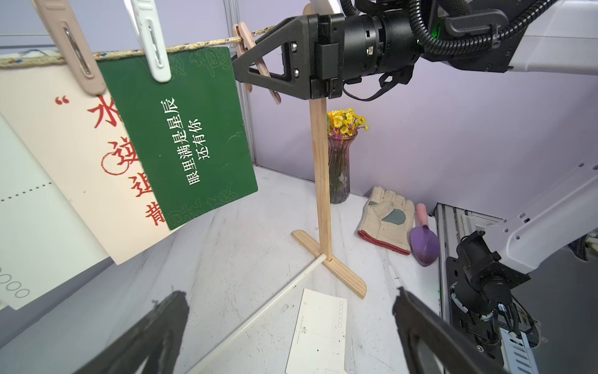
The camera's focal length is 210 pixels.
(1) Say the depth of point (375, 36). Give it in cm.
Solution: 20.9
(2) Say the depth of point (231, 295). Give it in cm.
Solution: 45.1
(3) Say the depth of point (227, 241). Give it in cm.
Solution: 56.7
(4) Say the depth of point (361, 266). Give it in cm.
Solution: 50.1
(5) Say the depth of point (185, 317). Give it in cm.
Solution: 9.2
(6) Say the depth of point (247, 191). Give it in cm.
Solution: 27.6
